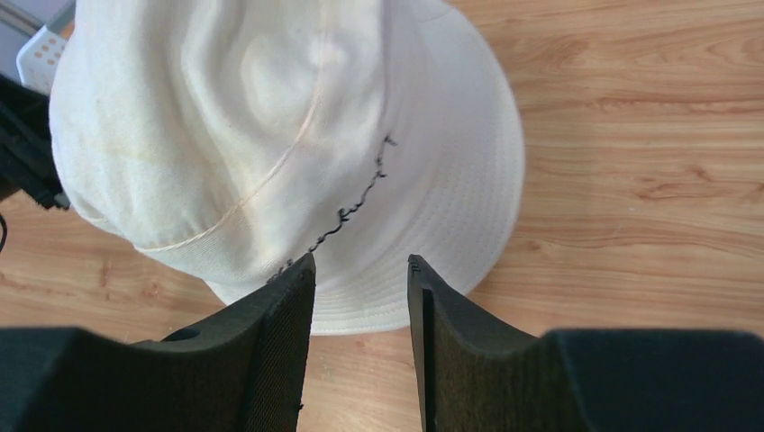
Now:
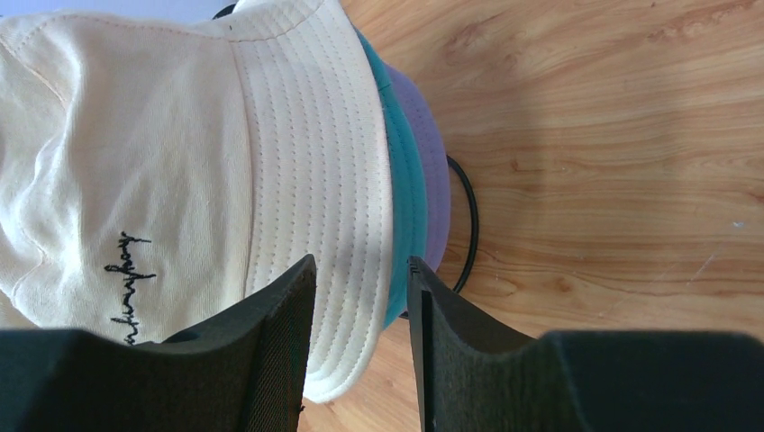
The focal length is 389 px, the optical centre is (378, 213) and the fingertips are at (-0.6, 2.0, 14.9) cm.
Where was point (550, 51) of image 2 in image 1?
[521, 95]
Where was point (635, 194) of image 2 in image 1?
[579, 191]
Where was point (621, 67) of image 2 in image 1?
[569, 117]
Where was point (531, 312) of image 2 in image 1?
[509, 266]
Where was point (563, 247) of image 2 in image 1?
[533, 221]
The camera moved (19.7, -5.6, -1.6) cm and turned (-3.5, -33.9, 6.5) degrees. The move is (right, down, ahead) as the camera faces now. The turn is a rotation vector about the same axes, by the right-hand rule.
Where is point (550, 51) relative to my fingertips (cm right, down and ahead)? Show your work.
In image 1: (521, 95)
Lens distortion: small
Corrected for the turn = (521, 95) rotated by (3.5, 33.9, -6.5) degrees = (895, -55)
Disparity in x = 895 - 550 = 345 px
Pixels from centre = 895 - 378 = 517 px
Depth = (focal length * move right - pixels from centre * move ahead) / disparity = (389 * 19.7 - 517 * (-1.6)) / 345 = (7663.3 - (-827.2)) / 345 = 8490.5 / 345 = 24.6 cm
Right of the camera: about 11.0 cm
Down from the camera: about -10.4 cm
Offset = (right, down, depth) - fingertips = (11.0, -10.4, 24.6) - (-0.6, 2.0, 14.9) = (11.6, -12.4, 9.7) cm
If I closed now, would that point be between the fingertips? no
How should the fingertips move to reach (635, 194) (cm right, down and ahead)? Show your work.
In image 1: (579, 191)
Lens distortion: small
Corrected for the turn = (579, 191) rotated by (3.5, 33.9, -6.5) degrees = (1081, 74)
Disparity in x = 1081 - 635 = 446 px
Pixels from centre = 1081 - 378 = 703 px
Depth = (focal length * move right - pixels from centre * move ahead) / disparity = (389 * 19.7 - 703 * (-1.6)) / 446 = (7663.3 - (-1124.8)) / 446 = 8788.1 / 446 = 19.7 cm
Right of the camera: about 13.2 cm
Down from the camera: about -1.0 cm
Offset = (right, down, depth) - fingertips = (13.2, -1.0, 19.7) - (-0.6, 2.0, 14.9) = (13.8, -3.0, 4.8) cm
If I closed now, would that point be between the fingertips? no
